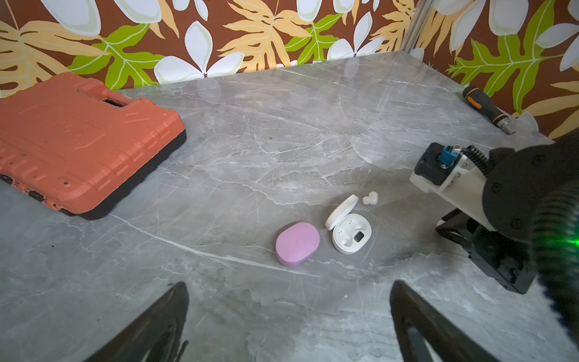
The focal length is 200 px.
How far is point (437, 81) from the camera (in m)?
0.603
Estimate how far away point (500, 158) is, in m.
0.151
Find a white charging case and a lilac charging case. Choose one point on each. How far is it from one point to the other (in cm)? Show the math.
White charging case: pixel (350, 225), depth ≈ 28.0 cm
Lilac charging case: pixel (298, 240), depth ≈ 25.3 cm
Offset across the image ≈ 7.4 cm
Depth offset = 28.0 - 25.3 = 2.7 cm
Total distance = sqrt(offset across the image^2 + depth offset^2) = sqrt(7.4^2 + 2.7^2) = 7.9 cm
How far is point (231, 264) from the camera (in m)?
0.256
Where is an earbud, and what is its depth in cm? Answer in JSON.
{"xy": [368, 200], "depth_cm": 31.8}
